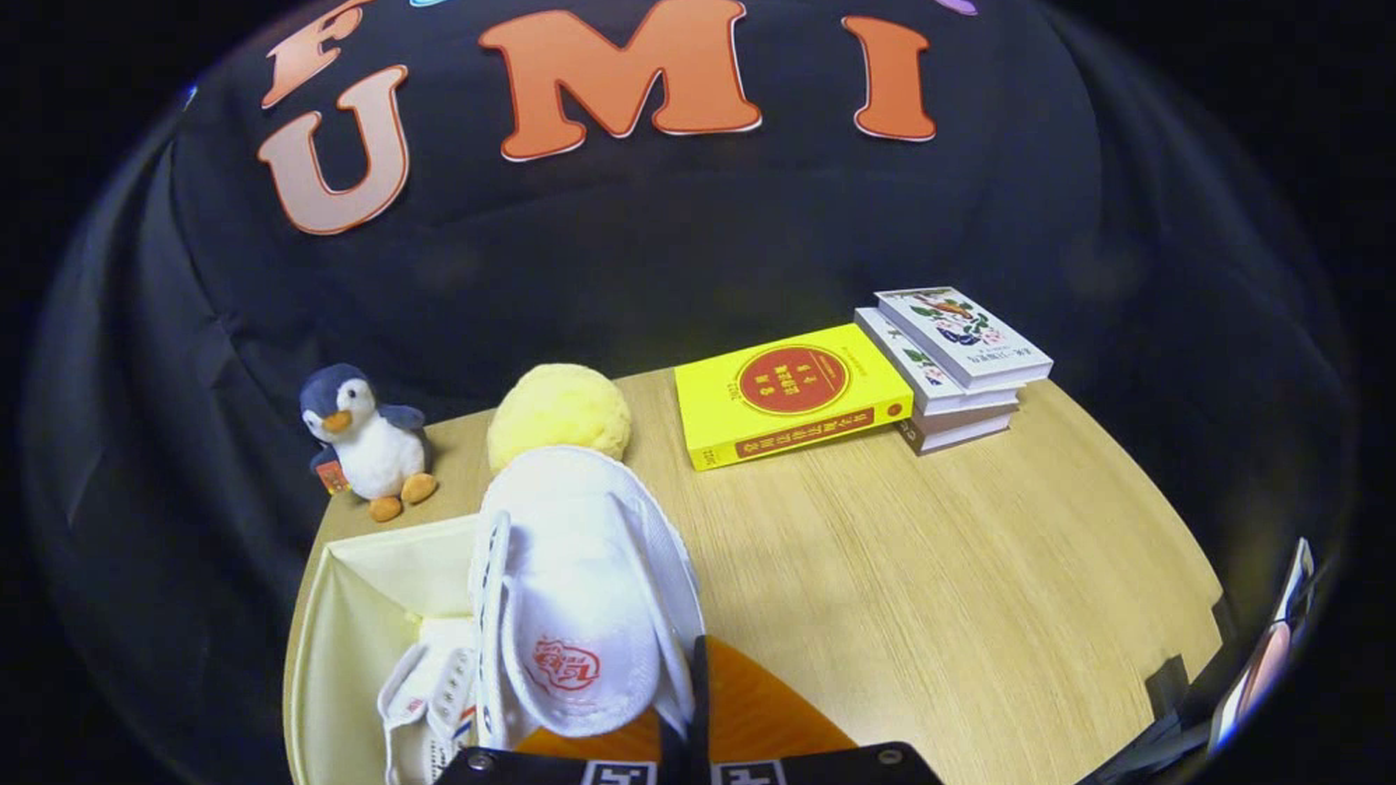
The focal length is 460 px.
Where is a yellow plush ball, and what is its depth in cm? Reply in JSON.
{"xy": [560, 409], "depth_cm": 44.5}
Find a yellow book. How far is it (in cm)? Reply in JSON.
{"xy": [796, 391], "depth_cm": 51.7}
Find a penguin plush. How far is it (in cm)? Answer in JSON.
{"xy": [372, 433], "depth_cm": 47.1}
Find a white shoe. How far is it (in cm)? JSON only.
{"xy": [585, 587], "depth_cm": 13.4}
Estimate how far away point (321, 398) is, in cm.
40.6
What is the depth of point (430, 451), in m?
0.568
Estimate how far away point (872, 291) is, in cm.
68.1
